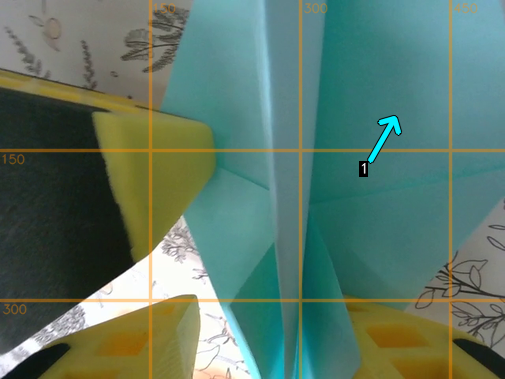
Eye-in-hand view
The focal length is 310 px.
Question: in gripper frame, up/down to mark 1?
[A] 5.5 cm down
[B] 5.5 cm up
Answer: B

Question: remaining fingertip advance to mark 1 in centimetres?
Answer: 0.9 cm

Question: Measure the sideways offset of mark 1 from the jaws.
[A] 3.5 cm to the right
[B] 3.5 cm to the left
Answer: A

